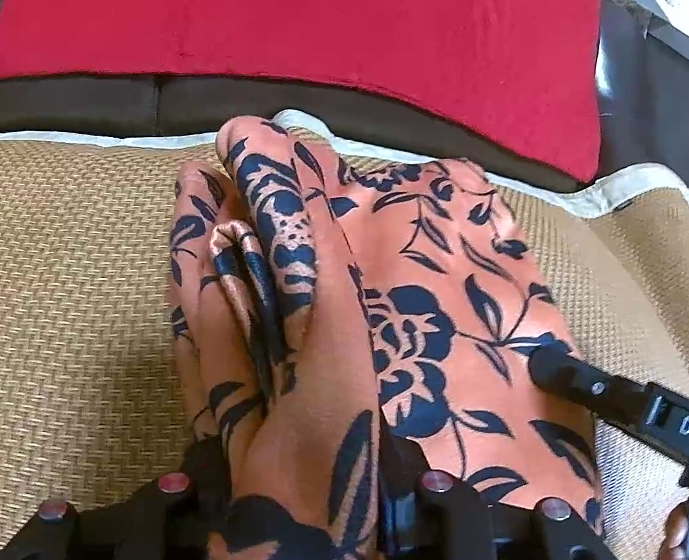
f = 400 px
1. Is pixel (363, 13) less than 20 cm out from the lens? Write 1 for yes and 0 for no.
0
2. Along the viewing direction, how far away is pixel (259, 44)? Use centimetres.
38.0 cm
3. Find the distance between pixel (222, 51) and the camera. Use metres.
0.372 m
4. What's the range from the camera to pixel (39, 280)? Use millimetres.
200 mm
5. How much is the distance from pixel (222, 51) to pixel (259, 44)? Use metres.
0.040 m
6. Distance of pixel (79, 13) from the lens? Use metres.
0.299 m
